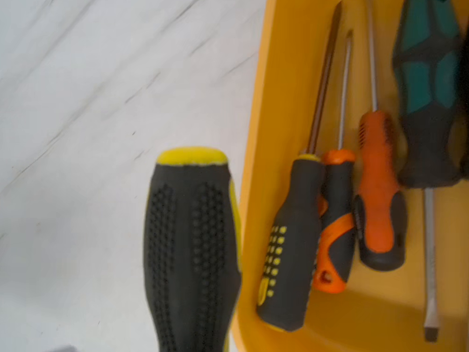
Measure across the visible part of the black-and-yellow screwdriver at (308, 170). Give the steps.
Physical span ≈ 18.9 cm
Edge pixels: (277, 327), (341, 7)
Span in pixels = √((341 − 277)² + (327 − 7)²) = 326 px
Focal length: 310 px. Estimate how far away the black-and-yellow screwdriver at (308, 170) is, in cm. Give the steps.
Distance from the camera = focal length × physical span ÷ span in pixels = 310 × 18.9 ÷ 326 = 18.0 cm
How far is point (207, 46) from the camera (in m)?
0.26
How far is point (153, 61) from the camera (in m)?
0.28
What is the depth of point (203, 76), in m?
0.26
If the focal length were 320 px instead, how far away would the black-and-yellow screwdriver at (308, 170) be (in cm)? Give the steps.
Distance from the camera = focal length × physical span ÷ span in pixels = 320 × 18.9 ÷ 326 = 18.6 cm
